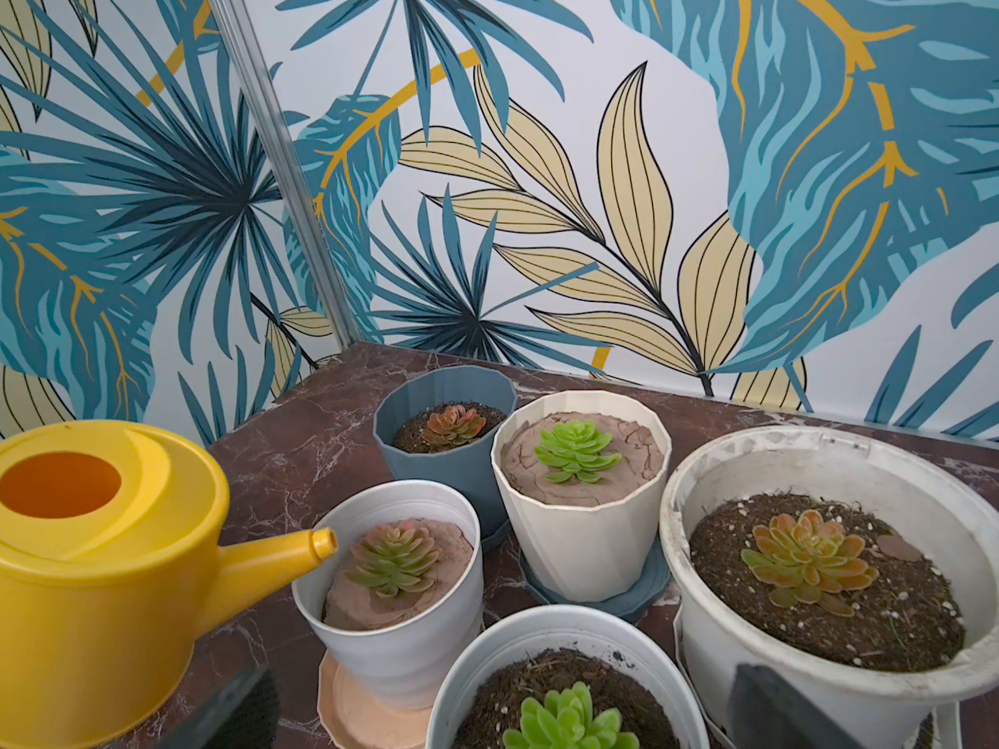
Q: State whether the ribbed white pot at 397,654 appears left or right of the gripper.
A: Left, as far as I can tell.
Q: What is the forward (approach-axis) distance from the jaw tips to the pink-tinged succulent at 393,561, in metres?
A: Still 0.197 metres.
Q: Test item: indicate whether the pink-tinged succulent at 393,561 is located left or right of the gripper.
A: Pretty sure it's left.
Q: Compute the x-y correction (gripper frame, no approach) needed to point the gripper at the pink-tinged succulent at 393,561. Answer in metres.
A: Move 0.077 metres left and 0.149 metres down.
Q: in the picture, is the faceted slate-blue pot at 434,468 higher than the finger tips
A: Yep.
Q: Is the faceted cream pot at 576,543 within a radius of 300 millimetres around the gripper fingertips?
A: yep
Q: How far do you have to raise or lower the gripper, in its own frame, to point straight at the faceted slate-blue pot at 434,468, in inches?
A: The gripper should go 5.0 inches down.
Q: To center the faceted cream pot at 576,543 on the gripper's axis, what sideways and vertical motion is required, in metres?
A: Shift 0.051 metres right and 0.138 metres down.
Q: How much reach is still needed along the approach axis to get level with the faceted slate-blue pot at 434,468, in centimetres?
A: Around 27.7 centimetres forward.
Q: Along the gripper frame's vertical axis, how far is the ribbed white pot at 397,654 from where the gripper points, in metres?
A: The gripper should go 0.178 metres down.
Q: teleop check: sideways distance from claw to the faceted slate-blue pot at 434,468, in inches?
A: It comes to 2.3 inches left.
